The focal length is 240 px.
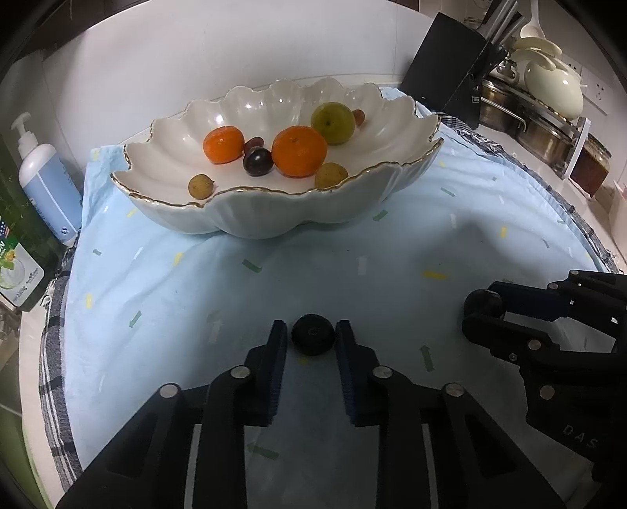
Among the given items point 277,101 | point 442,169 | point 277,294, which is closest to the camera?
point 277,294

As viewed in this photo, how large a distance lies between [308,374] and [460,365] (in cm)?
8.5

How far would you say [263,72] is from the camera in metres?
0.261

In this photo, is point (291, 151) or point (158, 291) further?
point (291, 151)

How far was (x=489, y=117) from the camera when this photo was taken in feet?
1.169

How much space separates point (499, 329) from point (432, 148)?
107 mm

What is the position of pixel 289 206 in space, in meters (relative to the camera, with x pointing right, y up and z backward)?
(-0.009, 0.027, -0.105)

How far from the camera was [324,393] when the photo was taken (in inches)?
4.20

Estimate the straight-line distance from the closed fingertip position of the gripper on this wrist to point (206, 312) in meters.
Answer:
0.062

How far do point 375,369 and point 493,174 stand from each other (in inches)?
11.79

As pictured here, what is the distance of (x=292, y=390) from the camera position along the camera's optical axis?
0.354ft

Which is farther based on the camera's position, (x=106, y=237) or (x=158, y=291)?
(x=106, y=237)

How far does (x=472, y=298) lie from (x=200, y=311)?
163mm

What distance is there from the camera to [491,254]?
0.151 m

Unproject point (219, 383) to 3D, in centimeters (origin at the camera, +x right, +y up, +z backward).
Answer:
(-3.1, -4.0, -7.0)

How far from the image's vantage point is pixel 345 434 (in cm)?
9.3

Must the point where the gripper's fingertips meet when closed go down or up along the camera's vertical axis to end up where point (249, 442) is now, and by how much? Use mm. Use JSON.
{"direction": "down", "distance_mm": 51}

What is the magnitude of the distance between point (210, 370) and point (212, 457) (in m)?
0.076

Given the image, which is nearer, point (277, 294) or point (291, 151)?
point (277, 294)

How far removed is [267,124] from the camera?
26.5 centimetres

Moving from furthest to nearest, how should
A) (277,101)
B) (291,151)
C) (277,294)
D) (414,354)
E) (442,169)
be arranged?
(277,101)
(442,169)
(291,151)
(277,294)
(414,354)

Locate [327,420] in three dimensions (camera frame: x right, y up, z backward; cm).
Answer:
(0.8, -7.4, -9.8)

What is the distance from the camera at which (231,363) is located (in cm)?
11.5

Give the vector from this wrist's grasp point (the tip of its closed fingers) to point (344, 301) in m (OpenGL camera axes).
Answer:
(0.020, 0.015, -0.006)

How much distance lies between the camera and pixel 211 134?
0.207 metres

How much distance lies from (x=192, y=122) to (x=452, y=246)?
0.303 meters

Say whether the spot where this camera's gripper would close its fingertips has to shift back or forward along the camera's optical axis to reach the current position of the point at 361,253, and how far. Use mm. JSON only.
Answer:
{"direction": "forward", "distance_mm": 25}
